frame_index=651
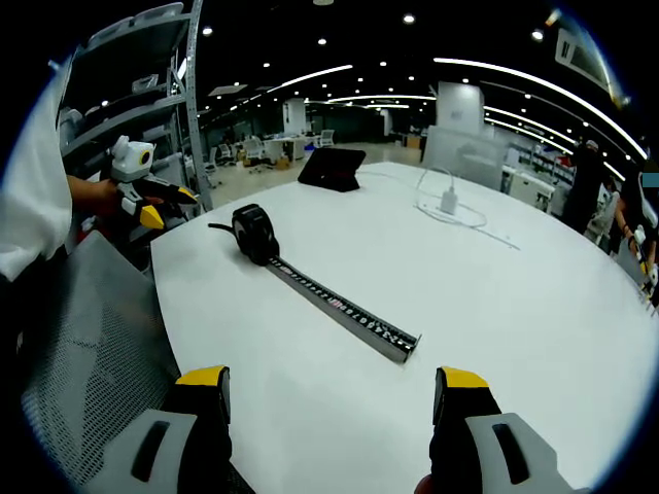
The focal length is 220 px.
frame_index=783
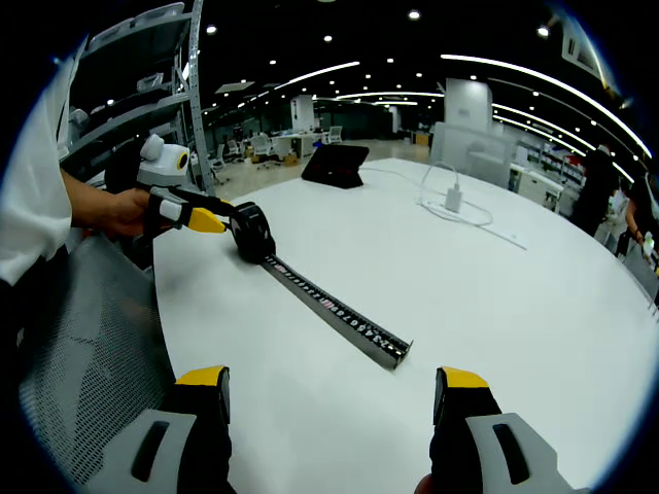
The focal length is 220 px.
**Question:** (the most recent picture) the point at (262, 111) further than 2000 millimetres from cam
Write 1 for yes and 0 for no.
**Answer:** 1

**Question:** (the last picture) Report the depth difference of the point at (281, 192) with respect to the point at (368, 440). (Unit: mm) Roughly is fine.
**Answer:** Just about 464 millimetres.

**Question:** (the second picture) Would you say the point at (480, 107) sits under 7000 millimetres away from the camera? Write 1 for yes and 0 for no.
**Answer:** 1

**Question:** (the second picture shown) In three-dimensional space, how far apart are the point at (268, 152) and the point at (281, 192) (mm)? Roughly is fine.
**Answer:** Straight line: 4319 millimetres.

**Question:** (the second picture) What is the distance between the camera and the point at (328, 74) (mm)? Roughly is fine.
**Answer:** Maybe 3859 millimetres.

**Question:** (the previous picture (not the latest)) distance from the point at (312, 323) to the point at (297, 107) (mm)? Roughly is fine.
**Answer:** Estimated: 6222 millimetres.

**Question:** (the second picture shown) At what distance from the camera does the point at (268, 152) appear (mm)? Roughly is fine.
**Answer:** Its depth is about 4127 millimetres.

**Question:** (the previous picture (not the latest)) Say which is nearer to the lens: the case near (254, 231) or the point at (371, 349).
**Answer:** Should be the point at (371, 349).

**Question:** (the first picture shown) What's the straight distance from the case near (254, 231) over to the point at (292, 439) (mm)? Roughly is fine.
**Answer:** My estimate is 268 millimetres.

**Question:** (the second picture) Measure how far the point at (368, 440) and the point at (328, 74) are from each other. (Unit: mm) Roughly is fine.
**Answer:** Straight line: 6029 millimetres.

